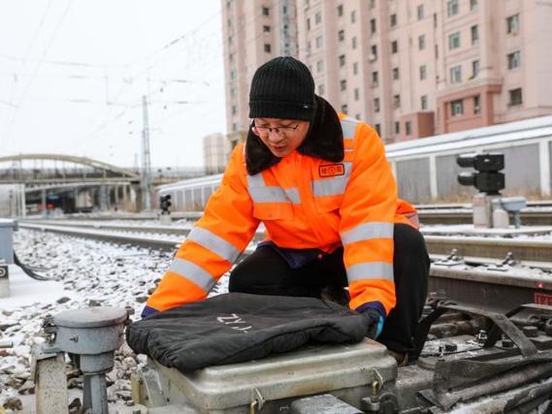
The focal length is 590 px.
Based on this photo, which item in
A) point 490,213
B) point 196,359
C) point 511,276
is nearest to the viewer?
point 196,359

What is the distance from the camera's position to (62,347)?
7.46ft

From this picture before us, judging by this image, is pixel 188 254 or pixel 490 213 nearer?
pixel 188 254

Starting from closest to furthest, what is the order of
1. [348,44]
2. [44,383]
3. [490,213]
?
[44,383] < [490,213] < [348,44]

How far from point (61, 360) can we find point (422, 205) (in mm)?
18252

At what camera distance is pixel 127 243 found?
510 inches

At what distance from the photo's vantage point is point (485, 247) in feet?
19.1

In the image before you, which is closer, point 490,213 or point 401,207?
point 401,207

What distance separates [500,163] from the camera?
8.37 meters

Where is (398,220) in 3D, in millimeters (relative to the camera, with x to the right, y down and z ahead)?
(518, 58, 2479)

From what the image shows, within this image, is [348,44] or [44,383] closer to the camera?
[44,383]

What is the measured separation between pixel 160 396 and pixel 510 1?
38.1m

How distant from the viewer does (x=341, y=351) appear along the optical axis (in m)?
1.85

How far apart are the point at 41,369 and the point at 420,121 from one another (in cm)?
4546

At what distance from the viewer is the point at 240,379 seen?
1.69 meters

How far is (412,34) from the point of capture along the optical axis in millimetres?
47031

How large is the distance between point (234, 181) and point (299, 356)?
1006 mm

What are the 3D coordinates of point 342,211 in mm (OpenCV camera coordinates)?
(275, 20, 2407)

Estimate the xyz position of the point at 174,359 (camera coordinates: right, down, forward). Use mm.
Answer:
(-306, 458, 1765)

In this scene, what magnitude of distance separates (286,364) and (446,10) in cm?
4182

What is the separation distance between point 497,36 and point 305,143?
123ft

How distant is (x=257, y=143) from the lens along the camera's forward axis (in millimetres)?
2514

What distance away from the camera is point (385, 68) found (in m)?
49.2
